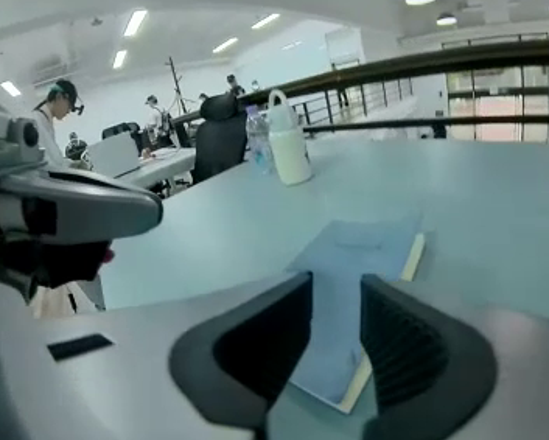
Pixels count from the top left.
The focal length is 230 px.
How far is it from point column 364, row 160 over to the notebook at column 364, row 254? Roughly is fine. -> 14 inches
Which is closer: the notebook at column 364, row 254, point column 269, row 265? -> the notebook at column 364, row 254
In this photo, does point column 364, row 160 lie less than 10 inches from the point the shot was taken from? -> no
